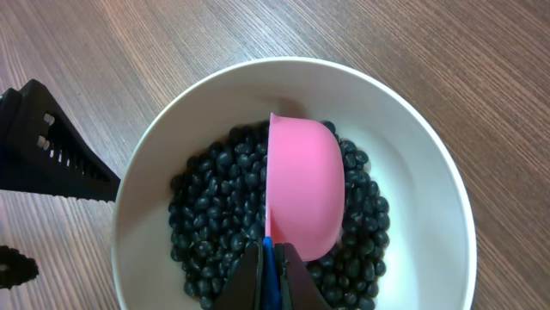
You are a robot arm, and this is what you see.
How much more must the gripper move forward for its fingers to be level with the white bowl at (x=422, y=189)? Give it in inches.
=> ~1.9 in
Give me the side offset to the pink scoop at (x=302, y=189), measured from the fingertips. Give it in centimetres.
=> right: 1.3 cm
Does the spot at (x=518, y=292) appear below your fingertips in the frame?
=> yes
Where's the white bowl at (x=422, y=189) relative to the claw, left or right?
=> right
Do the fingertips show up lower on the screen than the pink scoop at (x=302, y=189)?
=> yes
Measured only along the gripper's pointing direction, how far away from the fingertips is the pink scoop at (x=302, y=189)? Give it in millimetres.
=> ~33 mm
